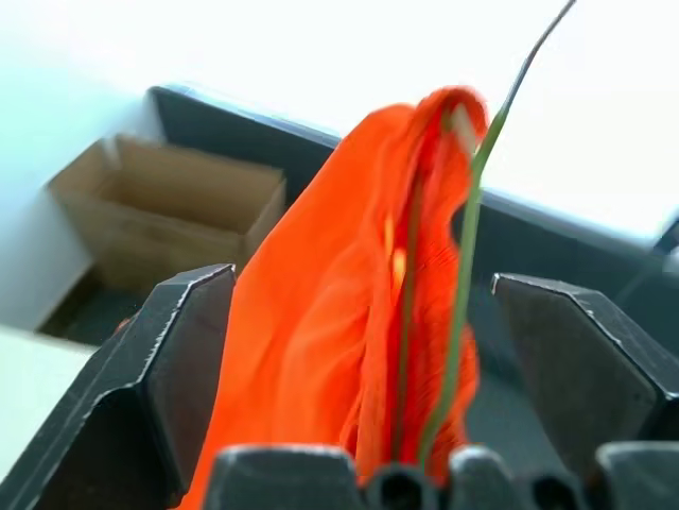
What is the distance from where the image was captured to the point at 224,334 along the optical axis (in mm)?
92

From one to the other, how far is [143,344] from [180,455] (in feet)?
0.063

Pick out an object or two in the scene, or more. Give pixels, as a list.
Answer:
- thin grey-green wire [467, 235]
- shorts [350, 320]
- open cardboard box [160, 203]

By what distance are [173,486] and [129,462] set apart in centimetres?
1.1

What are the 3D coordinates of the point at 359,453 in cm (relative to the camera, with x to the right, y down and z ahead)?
(0.6, 4.8, 10.0)

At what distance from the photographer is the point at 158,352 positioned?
6.2 centimetres

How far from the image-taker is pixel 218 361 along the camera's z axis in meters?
0.086

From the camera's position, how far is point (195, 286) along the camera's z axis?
7.8cm

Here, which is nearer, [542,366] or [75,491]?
[75,491]

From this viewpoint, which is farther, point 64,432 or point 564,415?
point 564,415

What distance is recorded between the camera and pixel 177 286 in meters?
0.077

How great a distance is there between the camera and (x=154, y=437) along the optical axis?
0.062 m

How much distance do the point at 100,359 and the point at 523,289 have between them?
83 millimetres

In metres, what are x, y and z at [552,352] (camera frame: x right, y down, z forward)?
(0.042, 0.019, 0.081)

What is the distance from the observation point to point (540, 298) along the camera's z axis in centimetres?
8.6

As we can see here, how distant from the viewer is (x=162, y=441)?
0.206 ft
